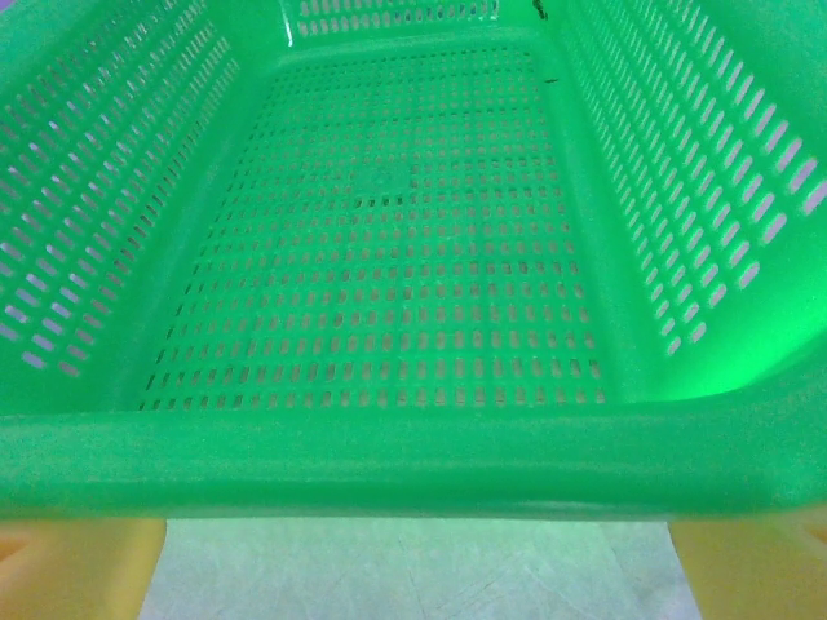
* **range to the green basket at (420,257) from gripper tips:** 14.0 cm
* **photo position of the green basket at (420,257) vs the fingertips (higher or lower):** higher
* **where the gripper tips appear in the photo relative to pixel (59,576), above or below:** above
